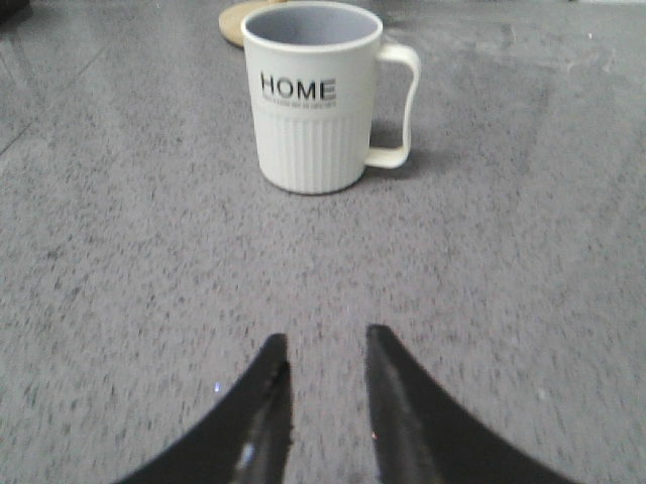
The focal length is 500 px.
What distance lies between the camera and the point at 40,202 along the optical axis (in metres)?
0.322

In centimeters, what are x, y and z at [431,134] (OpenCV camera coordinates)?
(8.9, -7.6, 39.6)

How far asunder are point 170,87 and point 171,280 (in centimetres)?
24.8

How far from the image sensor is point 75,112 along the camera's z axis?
0.415 meters

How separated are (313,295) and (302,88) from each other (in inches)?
4.55

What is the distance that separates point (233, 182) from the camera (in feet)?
1.124

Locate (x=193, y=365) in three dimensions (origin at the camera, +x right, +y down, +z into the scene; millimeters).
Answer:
(-59, 62, 230)

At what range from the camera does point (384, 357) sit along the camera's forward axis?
10.4 cm

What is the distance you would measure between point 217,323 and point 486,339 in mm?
133

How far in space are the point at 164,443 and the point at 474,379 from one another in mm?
137

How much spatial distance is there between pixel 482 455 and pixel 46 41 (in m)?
0.609

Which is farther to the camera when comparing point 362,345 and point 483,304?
point 483,304

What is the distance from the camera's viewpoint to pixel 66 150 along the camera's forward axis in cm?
36.9

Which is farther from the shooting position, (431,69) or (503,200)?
(431,69)

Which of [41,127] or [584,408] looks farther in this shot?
[41,127]

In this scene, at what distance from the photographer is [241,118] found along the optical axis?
41.2cm

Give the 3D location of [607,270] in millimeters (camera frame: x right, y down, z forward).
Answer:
(161, 23, 282)

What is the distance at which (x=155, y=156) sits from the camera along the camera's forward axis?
1.198ft

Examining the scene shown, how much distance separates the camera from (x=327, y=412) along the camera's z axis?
0.701 ft

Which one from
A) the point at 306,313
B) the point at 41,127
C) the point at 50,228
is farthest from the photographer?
the point at 41,127

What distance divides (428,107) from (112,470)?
35.6 centimetres

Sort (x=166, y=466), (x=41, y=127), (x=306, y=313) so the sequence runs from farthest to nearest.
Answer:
1. (x=41, y=127)
2. (x=306, y=313)
3. (x=166, y=466)

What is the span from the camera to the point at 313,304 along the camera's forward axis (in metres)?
0.259
